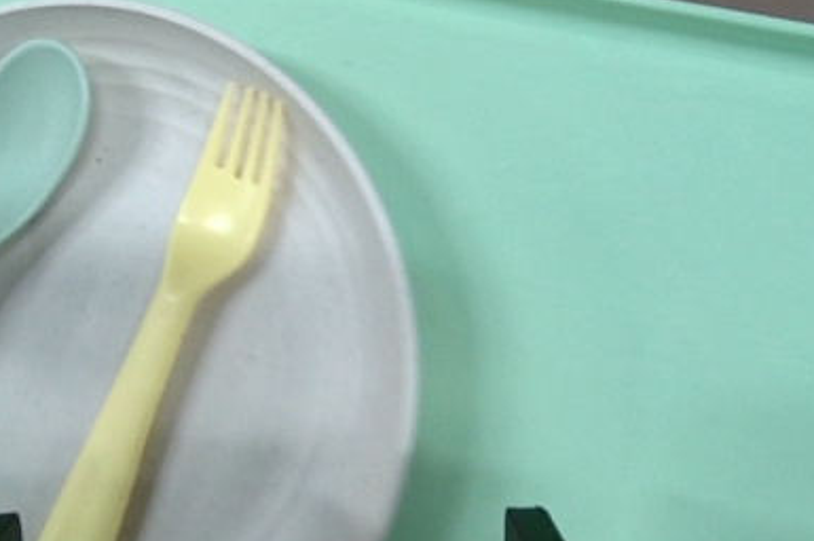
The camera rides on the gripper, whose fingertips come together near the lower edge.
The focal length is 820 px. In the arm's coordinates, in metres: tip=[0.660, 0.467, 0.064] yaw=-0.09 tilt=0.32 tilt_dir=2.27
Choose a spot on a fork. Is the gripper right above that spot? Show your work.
Fork: at (159, 353)
Spot straight below the gripper: (320, 480)
Gap right in the picture ≈ -0.043 m
Gap up in the picture ≈ 0.032 m
Picture right, in the arm's axes = (cos(yaw), sin(yaw)) = (cos(-0.09), sin(-0.09)) = (0.996, -0.090)
Picture up, in the arm's axes = (-sin(yaw), cos(yaw)) = (0.090, 0.996)
Move = gap right × picture right + gap up × picture up = -0.043 × (0.996, -0.090) + 0.032 × (0.090, 0.996) = (-0.040, 0.036) m
New position = tip + move = (0.660, 0.467) + (-0.040, 0.036) = (0.620, 0.503) m
Length of the move = √((-0.040)² + 0.036²) = 0.054 m
Lined up (within 0.02 m)? 0.054 ≥ 0.02, so no
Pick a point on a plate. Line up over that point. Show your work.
Plate: at (271, 396)
Spot straight below the gripper: (320, 480)
Gap right in the picture ≈ -0.014 m
Gap up in the picture ≈ 0.021 m
Picture right, in the arm's axes = (cos(yaw), sin(yaw)) = (cos(-0.09), sin(-0.09)) = (0.996, -0.090)
Picture up, in the arm's axes = (-sin(yaw), cos(yaw)) = (0.090, 0.996)
Move = gap right × picture right + gap up × picture up = -0.014 × (0.996, -0.090) + 0.021 × (0.090, 0.996) = (-0.012, 0.022) m
New position = tip + move = (0.660, 0.467) + (-0.012, 0.022) = (0.648, 0.489) m
Length of the move = √((-0.012)² + 0.022²) = 0.025 m
Lined up before moving (within 0.02 m)? 0.025 ≥ 0.02, so no
